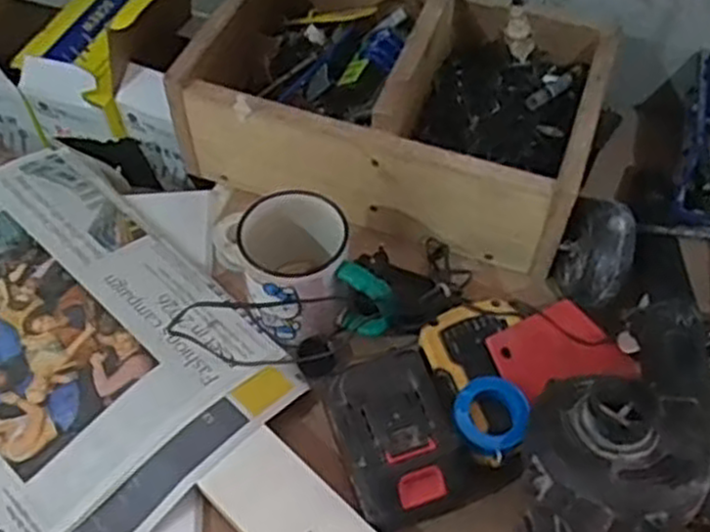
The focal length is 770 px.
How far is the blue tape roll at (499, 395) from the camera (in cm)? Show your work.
Endpoints: (494, 376), (494, 458)
Actual size ≈ 5.7 cm
Apparent size = 458 - 376 = 82 px
Depth = focal length × actual size / apparent size = 770 × 5.7 / 82 = 53.5 cm
